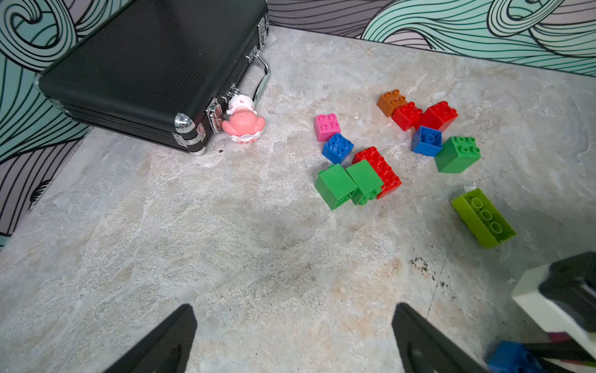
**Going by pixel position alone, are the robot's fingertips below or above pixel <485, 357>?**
above

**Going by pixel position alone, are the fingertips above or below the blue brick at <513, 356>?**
above

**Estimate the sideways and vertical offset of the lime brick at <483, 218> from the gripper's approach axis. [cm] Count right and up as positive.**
23.3, -5.6

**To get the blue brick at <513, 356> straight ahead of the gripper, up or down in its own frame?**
down

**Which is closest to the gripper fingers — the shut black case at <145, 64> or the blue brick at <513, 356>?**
blue brick

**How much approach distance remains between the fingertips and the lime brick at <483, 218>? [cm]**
15.1

